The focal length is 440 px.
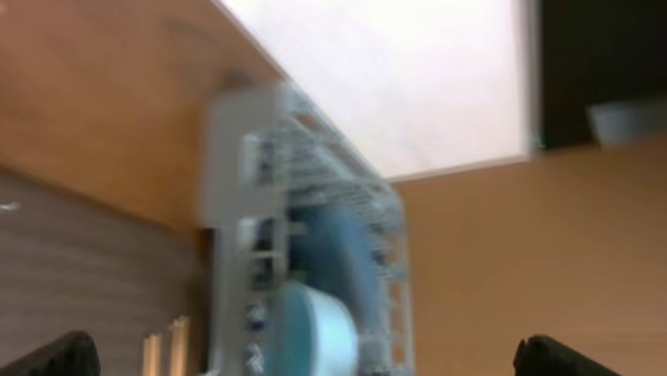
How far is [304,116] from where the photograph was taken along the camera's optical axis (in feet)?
1.91

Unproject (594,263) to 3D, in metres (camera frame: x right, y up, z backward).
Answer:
(0.532, -0.155, -0.921)

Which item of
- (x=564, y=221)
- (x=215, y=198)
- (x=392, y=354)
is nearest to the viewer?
(x=215, y=198)

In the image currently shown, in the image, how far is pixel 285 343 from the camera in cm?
39.7

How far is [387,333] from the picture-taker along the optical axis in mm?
821

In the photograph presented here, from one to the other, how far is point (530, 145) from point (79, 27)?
91.3 centimetres

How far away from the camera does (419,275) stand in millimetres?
1052

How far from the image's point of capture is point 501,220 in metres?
1.01

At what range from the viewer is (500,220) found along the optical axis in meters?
1.01

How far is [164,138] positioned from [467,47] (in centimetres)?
47.8

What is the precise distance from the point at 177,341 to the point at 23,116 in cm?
23.4

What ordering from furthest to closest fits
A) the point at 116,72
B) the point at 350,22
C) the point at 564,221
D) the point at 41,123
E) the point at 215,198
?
the point at 564,221
the point at 350,22
the point at 215,198
the point at 116,72
the point at 41,123

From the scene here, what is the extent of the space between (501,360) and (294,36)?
2.530 feet

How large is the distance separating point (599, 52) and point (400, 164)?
45.9 centimetres

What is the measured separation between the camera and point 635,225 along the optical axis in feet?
3.00

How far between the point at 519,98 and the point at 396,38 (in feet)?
1.00

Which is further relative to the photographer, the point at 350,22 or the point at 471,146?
the point at 471,146

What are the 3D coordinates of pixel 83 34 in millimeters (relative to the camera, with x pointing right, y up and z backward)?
(-215, 132, -370)

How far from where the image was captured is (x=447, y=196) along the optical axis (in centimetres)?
107.5

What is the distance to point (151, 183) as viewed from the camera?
417mm

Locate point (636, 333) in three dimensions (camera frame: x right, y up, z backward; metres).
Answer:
(0.579, -0.278, -0.861)

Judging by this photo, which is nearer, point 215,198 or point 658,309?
point 215,198
